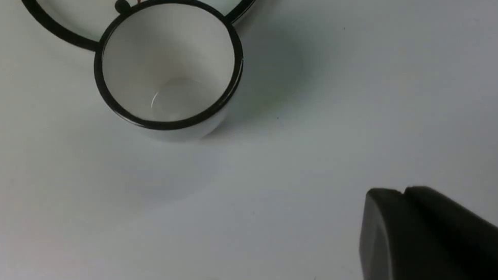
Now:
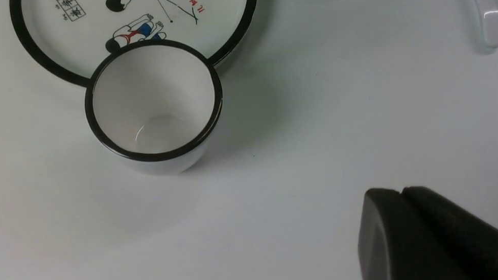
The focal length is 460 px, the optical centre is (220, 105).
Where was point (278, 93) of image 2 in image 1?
[303, 50]
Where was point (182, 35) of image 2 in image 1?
out of view
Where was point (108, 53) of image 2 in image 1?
[117, 14]
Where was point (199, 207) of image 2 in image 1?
[222, 175]
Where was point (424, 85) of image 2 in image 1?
[464, 36]
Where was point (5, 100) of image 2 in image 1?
[13, 68]
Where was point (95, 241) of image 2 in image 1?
[114, 213]
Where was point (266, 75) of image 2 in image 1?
[289, 32]
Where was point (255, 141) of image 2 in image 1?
[279, 103]
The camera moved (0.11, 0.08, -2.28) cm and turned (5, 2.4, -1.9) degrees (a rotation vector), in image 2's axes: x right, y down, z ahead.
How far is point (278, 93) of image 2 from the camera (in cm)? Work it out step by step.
Match in image 1: (303, 50)
Lens distortion: small
With the camera's turn undone = (303, 50) rotated by (-5, -2.4, 1.9) degrees = (284, 93)
Disparity in x = 284 − 278 = 6 px, too small to triangulate
Depth ≈ 34.9 cm
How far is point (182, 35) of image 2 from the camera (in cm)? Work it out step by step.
Match in image 1: out of view, so can't triangulate
Depth ≈ 36.1 cm
